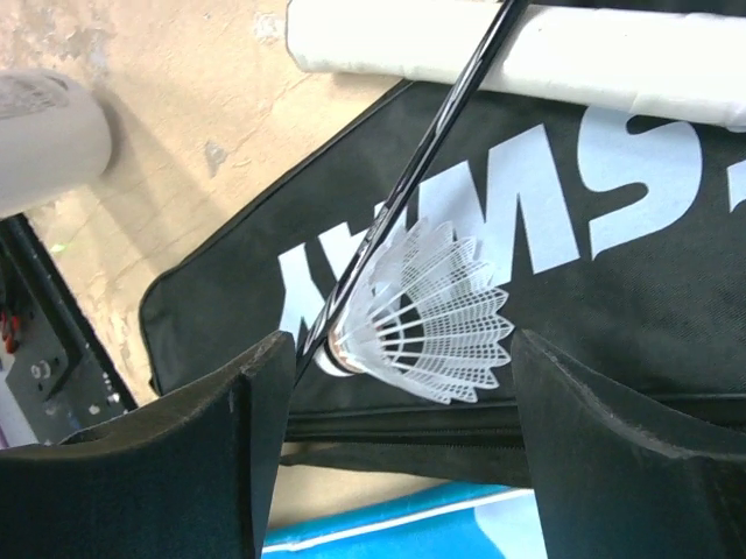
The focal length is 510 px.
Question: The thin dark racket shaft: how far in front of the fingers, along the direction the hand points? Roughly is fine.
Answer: 2 inches

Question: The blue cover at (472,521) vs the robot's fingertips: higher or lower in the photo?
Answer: lower

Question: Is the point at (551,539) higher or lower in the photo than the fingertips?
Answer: lower

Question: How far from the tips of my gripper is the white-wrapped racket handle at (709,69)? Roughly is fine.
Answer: 4 inches

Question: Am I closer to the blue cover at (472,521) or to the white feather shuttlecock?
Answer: the white feather shuttlecock

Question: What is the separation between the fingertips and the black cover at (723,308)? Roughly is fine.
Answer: 4 inches

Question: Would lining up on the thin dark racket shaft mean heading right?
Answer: yes

